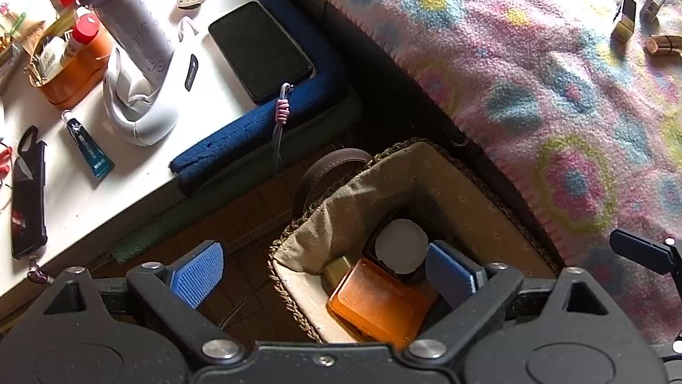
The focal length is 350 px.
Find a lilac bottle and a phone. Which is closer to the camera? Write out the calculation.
Lilac bottle: at (127, 8), depth: about 27.7 cm
Phone: at (261, 50), depth: about 38.6 cm
Compare the depths: 27.7 < 38.6
Closer to the camera: lilac bottle
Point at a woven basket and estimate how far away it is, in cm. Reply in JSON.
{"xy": [486, 196], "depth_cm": 27.1}
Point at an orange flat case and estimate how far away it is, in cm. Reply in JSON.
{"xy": [378, 303], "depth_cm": 29.9}
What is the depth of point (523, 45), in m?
0.25
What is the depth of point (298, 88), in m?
0.36
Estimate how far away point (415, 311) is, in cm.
29.9
